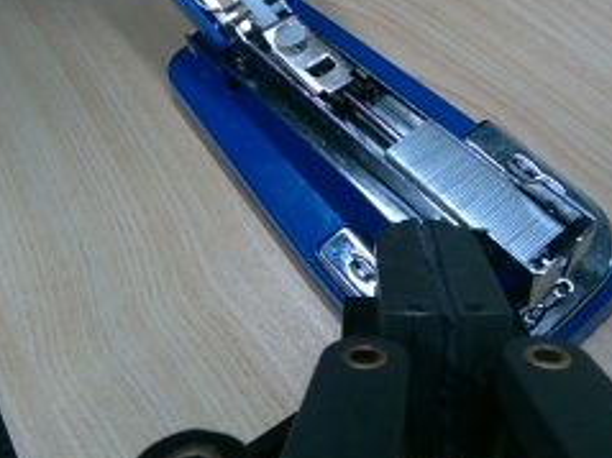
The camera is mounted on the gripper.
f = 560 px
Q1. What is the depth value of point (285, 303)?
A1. I'd say 5.3 inches.

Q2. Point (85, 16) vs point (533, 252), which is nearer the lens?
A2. Point (533, 252) is closer to the camera.

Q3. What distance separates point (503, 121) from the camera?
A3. Looks like 5.9 inches.

